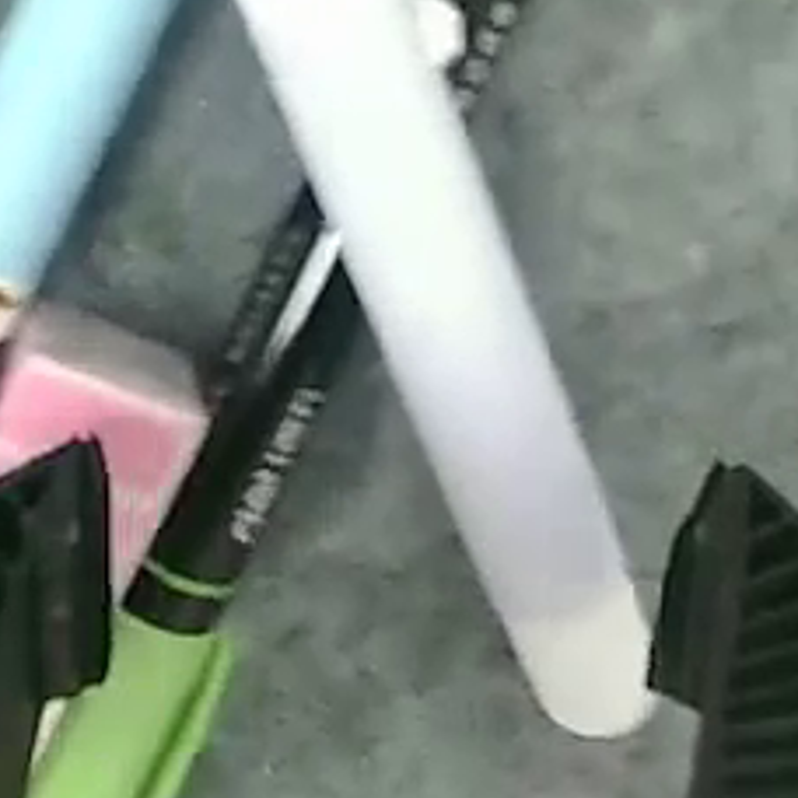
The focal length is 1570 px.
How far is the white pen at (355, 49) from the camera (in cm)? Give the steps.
True size ≈ 1.2 cm
Endpoints: (271, 85), (417, 24)
Size in the image = √((417 - 271)² + (85 - 24)²) = 158 px
Distance from the camera = focal length × true size / size in the image = 1570 × 1.2 / 158 = 11.9 cm
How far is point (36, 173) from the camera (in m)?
0.126
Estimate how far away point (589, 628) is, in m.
0.136
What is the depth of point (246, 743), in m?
0.154
